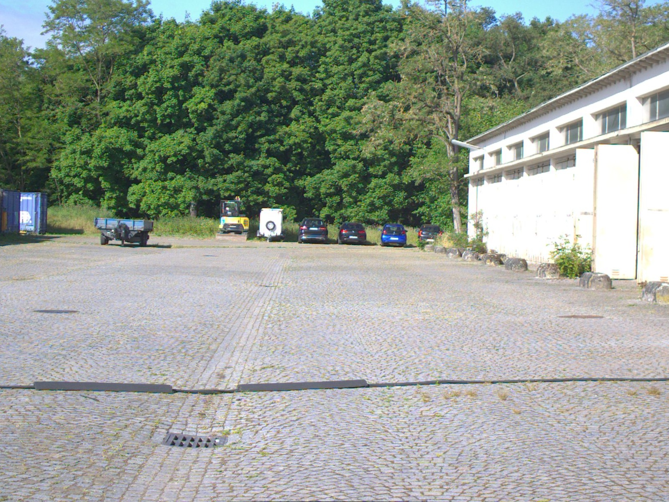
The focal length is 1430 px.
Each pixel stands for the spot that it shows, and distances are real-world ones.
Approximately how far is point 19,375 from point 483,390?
436 centimetres

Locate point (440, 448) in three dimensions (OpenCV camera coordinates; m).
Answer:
(0.74, 1.37, 10.01)

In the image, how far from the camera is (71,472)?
8.75 meters

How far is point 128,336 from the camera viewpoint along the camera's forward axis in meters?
18.3

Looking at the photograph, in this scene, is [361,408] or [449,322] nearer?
[361,408]

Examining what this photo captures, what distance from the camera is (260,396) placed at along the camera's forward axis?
12.9 m

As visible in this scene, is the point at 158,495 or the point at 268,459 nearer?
the point at 158,495

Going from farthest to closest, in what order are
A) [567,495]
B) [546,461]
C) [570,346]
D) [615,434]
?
1. [570,346]
2. [615,434]
3. [546,461]
4. [567,495]

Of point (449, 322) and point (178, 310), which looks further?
point (178, 310)

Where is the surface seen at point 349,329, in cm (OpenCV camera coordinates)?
(21, 112, 2062)

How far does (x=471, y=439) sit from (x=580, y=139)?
3882 centimetres

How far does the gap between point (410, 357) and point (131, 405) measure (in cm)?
499

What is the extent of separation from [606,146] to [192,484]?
35.6 metres

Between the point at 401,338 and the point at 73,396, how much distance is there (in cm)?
753

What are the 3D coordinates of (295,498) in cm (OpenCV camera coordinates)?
(-22, 140, 818)

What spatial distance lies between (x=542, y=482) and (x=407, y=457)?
1169 mm

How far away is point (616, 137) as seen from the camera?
40134 mm

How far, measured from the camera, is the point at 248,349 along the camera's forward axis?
1753 centimetres

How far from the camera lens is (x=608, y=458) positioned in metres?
9.55

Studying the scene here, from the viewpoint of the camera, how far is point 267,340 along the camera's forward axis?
61.3 feet

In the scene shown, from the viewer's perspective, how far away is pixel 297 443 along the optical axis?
10.3 m

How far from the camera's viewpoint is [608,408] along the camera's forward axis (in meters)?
11.9

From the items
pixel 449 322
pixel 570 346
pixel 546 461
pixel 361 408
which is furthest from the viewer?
pixel 449 322
